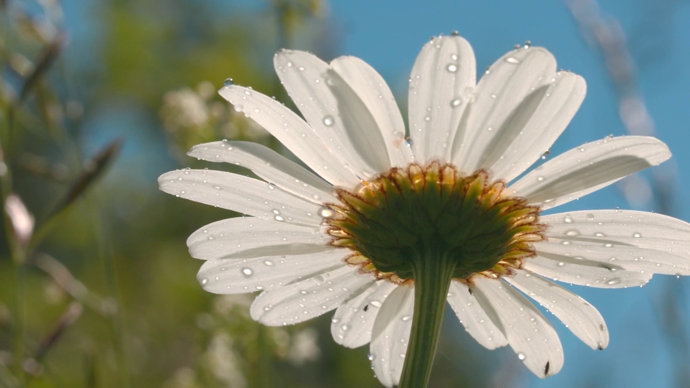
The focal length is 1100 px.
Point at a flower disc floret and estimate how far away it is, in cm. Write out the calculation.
Location: (434, 221)
Opposite edges: (326, 220), (544, 226)
Apparent span = √((544 − 326)² + (226 − 220)²) = 218 px
Real span ≈ 1.9 cm
Depth = focal length × real span ÷ apparent span = 1100 × 1.9 ÷ 218 = 9.6 cm
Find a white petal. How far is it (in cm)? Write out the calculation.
Location: (239, 194)
Opposite edges: (159, 177), (321, 218)
Apparent span = √((321 − 159)² + (218 − 177)²) = 167 px
Real span ≈ 1.4 cm
Depth = focal length × real span ÷ apparent span = 1100 × 1.4 ÷ 167 = 9.2 cm
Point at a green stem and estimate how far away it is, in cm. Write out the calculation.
Location: (427, 316)
Opposite edges: (414, 387), (438, 247)
Apparent span = √((438 − 414)² + (387 − 247)²) = 142 px
Real span ≈ 1.1 cm
Depth = focal length × real span ÷ apparent span = 1100 × 1.1 ÷ 142 = 8.5 cm
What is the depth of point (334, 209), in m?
0.097
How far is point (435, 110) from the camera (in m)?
0.089
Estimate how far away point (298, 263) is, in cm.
9.8
